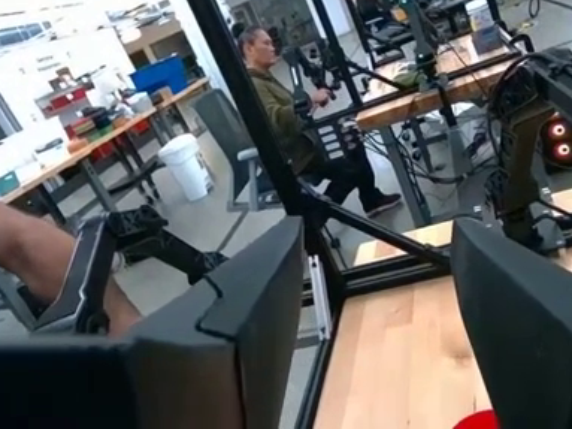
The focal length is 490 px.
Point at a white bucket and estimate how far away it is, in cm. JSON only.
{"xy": [181, 159], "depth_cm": 474.3}
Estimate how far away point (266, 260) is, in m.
0.082
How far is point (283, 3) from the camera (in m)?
5.531
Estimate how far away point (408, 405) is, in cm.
64.9
